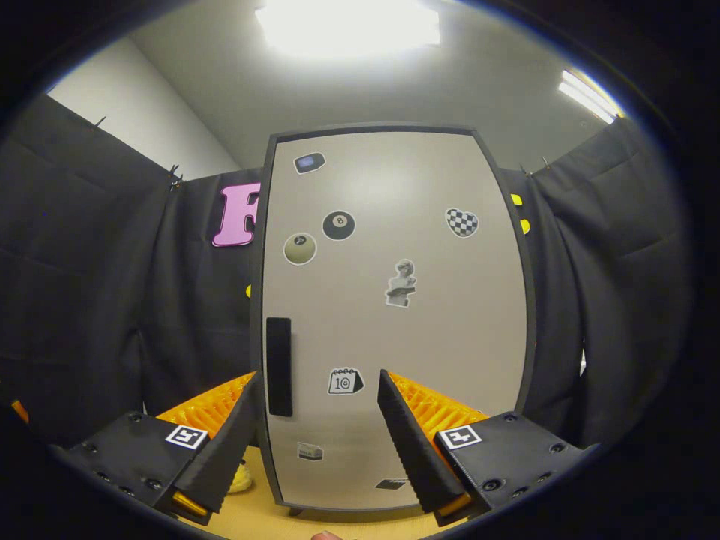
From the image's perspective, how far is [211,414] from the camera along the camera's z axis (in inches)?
3.12

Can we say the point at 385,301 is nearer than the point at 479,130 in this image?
Yes

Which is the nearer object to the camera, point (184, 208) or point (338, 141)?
point (338, 141)

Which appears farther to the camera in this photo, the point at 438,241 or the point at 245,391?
the point at 438,241

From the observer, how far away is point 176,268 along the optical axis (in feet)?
2.356

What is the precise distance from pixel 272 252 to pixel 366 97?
215.3cm

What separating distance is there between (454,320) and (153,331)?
0.969m

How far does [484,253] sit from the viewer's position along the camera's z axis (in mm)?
291

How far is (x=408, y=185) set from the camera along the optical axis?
322 mm

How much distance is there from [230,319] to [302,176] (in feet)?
2.027

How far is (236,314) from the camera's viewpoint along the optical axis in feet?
2.336

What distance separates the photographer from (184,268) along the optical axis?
73.0 cm

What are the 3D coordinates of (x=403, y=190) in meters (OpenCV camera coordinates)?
(0.065, -0.128, 0.321)

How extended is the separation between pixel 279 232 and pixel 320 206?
0.070m

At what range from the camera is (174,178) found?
0.961 meters

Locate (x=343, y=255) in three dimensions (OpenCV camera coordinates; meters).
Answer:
(-0.021, -0.021, 0.302)

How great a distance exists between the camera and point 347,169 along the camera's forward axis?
13.19 inches
